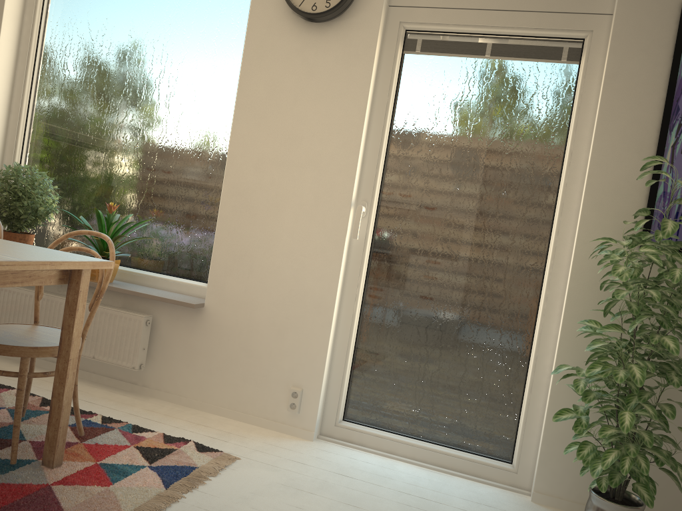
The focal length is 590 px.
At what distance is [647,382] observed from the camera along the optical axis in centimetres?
235

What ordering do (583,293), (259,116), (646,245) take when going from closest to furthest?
(646,245), (583,293), (259,116)

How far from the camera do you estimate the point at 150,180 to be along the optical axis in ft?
10.7

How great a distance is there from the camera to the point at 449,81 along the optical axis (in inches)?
107

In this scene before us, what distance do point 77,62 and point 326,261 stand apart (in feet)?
6.44

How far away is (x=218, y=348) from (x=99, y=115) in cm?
154

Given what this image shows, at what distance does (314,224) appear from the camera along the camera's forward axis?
2781 millimetres

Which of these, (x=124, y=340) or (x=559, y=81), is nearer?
(x=559, y=81)

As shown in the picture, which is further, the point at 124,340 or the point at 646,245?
the point at 124,340

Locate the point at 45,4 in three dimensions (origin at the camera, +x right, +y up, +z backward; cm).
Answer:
(-175, 146, -349)

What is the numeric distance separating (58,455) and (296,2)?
2149mm

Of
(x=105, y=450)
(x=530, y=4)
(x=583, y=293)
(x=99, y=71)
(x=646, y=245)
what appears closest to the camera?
(x=646, y=245)

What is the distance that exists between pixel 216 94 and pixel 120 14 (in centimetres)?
79

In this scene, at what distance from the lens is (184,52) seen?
10.5ft

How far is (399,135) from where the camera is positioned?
2788mm

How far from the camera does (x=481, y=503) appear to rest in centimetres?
237

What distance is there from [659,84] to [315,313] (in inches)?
68.3

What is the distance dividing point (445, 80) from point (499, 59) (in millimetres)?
253

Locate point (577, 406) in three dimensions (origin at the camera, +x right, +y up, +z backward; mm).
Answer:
(825, -545, -2064)

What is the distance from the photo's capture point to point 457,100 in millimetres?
2710

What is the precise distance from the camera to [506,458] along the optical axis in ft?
8.58

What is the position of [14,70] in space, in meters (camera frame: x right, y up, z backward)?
(-1.93, 1.07, -3.50)

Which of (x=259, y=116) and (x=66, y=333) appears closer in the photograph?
(x=66, y=333)
